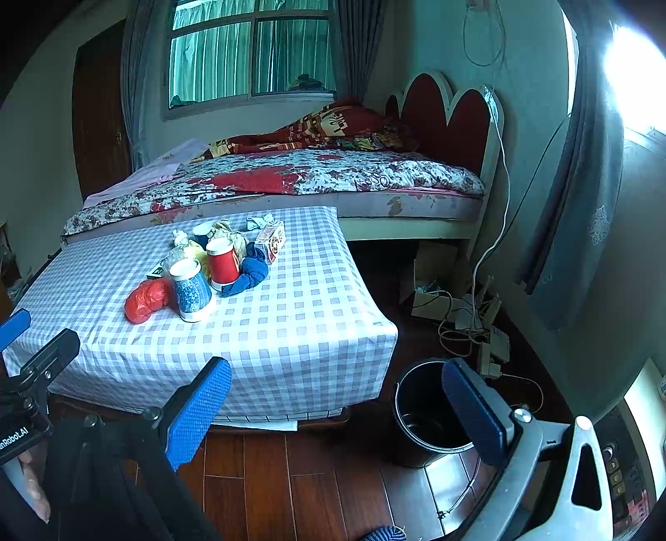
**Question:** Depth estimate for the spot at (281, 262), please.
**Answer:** 512 mm

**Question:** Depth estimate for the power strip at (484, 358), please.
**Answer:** 768 mm

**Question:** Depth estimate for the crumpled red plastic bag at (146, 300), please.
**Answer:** 354 mm

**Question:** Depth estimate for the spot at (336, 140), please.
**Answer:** 1433 mm

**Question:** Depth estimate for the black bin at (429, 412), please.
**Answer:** 642 mm

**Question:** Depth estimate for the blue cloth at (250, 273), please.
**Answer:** 429 mm

